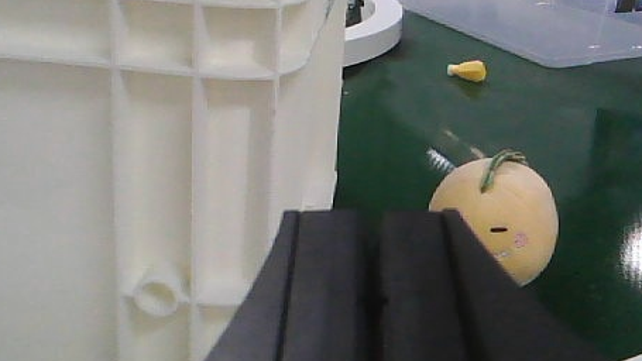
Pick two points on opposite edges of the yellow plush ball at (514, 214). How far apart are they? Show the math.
Physical span ~ 7.0 cm
Edge pixels: (458, 167), (554, 247)
Apparent span = sqrt((554 - 458)**2 + (247 - 167)**2) = 125 px
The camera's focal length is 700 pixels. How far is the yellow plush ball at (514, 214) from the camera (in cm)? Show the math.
Depth = focal length * physical span / apparent span = 700 * 7.0 / 125 = 39.2 cm
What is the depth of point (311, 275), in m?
0.10
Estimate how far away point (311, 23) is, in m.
0.27
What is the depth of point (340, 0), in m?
0.41
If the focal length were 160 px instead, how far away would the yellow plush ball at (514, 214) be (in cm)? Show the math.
Depth = focal length * physical span / apparent span = 160 * 7.0 / 125 = 9.0 cm
